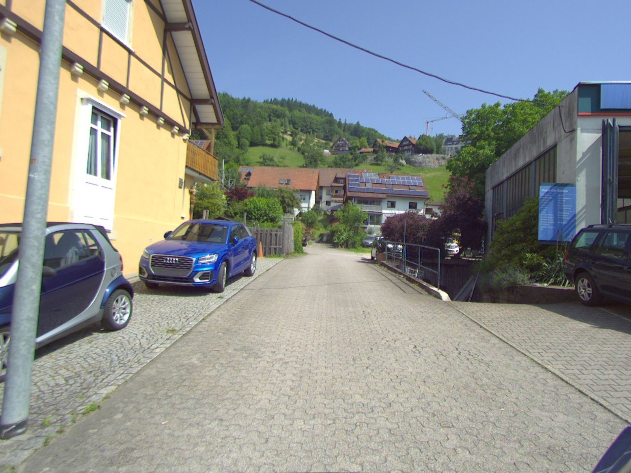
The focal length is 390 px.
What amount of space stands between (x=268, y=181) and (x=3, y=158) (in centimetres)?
7064

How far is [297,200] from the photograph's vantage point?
220 ft

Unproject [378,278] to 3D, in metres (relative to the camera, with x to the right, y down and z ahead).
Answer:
(1.93, 1.23, 11.92)

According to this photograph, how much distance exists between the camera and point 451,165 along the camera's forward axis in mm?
45925

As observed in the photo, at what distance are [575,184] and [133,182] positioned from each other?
11.6 m

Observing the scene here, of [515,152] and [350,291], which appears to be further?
[515,152]

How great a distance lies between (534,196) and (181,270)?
10138 mm

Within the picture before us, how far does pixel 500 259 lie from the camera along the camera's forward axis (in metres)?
11.5

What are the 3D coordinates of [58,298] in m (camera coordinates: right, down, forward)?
(-3.03, 0.71, 4.70)

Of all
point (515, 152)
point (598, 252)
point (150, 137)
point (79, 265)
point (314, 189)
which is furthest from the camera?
point (314, 189)

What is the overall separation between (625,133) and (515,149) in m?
4.25

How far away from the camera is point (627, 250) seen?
642cm

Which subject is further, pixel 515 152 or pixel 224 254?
pixel 515 152

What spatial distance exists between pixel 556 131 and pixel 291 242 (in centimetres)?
1506

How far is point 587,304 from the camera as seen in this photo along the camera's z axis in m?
7.28

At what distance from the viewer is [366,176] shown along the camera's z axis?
74.8 m

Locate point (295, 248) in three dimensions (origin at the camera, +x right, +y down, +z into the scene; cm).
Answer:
(-134, 74, 2600)

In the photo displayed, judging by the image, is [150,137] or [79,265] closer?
[79,265]

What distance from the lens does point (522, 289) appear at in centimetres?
983

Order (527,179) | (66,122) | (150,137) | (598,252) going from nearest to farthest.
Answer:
(598,252)
(66,122)
(150,137)
(527,179)

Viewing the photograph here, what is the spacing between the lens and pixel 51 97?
121 inches

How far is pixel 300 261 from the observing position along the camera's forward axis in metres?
17.4

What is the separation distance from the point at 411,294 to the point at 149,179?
7.70 m
